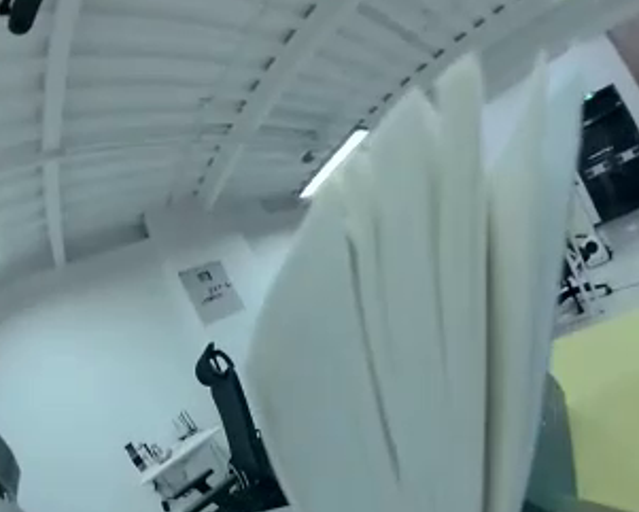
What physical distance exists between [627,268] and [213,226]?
4644mm

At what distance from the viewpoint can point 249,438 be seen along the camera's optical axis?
4.271 ft

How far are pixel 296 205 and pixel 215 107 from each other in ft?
7.03

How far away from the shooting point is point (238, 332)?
3542 mm

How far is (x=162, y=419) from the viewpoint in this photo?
9.180 feet

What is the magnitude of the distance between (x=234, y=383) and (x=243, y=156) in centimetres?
284.0

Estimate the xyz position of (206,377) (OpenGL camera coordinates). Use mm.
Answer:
(-588, -569, -1619)

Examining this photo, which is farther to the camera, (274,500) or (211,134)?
(211,134)

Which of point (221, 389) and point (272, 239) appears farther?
point (272, 239)

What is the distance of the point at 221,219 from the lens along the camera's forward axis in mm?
4108

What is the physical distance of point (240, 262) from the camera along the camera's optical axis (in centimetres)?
395.9

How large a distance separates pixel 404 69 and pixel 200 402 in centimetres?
388.0

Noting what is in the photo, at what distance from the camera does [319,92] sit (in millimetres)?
3248

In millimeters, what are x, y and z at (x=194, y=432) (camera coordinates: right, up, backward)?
(-1254, -1517, -2831)

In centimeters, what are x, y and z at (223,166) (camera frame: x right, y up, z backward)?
(-95.6, 87.7, -343.0)

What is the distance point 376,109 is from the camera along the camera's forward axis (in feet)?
12.82

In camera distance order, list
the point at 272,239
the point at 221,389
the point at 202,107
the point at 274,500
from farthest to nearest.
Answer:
the point at 272,239, the point at 202,107, the point at 221,389, the point at 274,500

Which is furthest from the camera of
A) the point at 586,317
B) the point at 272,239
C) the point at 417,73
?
the point at 272,239

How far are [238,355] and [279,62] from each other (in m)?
2.67

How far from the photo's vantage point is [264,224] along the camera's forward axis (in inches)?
173.57

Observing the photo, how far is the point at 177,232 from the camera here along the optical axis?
3.75 metres

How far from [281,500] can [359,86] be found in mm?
3572

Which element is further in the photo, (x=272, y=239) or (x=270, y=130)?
(x=272, y=239)
